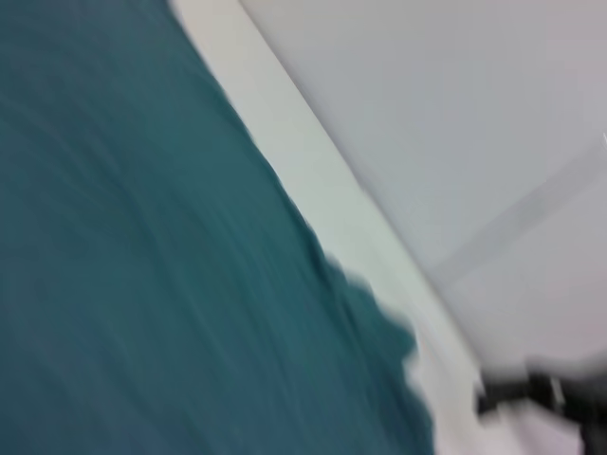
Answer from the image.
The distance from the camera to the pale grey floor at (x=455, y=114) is 32.4 inches.
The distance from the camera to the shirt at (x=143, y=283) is 13.6 inches.
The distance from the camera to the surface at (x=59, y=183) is 13.5 inches.
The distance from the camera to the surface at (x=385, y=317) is 23.2 inches.
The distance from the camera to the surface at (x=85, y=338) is 11.3 inches.
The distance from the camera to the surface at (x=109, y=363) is 11.3 inches.
